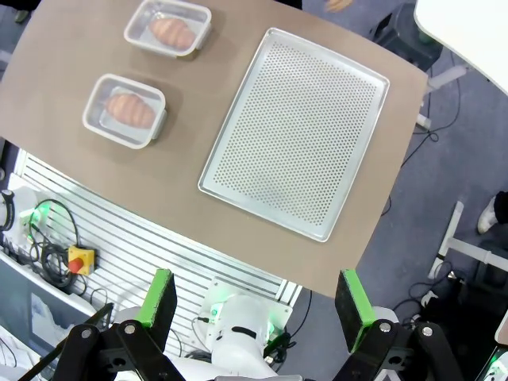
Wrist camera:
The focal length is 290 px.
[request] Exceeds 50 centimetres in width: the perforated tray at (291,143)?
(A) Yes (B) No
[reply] B
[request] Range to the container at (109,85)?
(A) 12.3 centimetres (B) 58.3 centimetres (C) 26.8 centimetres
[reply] B
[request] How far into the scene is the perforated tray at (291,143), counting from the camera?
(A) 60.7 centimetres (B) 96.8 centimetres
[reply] A
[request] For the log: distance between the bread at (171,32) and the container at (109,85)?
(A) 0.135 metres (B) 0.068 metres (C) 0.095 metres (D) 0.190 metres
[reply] D
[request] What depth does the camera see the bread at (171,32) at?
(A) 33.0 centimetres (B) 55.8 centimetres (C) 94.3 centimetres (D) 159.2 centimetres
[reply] B
